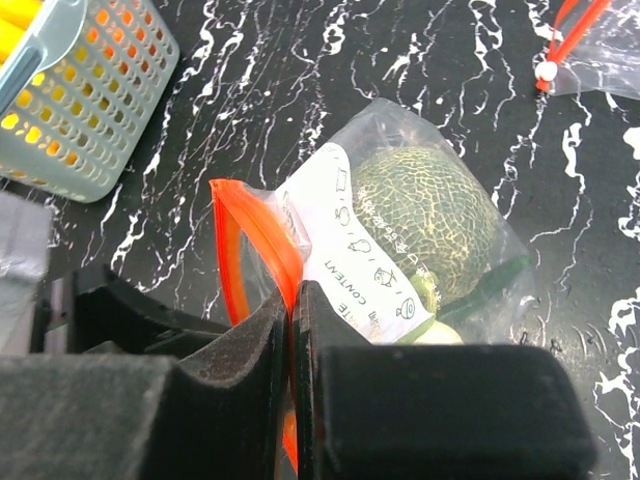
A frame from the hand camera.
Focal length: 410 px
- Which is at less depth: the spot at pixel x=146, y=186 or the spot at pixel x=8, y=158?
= spot at pixel x=8, y=158
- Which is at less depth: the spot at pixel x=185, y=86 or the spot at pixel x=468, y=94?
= spot at pixel x=468, y=94
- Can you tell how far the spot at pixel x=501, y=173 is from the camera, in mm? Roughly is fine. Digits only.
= 363
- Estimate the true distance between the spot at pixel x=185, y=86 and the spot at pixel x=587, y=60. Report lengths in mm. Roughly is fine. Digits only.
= 428
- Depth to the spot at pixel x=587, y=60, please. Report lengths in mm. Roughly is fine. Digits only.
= 365
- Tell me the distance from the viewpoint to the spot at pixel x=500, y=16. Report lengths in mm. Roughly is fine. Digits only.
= 413
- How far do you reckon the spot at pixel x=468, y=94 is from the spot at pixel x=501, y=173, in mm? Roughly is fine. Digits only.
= 90
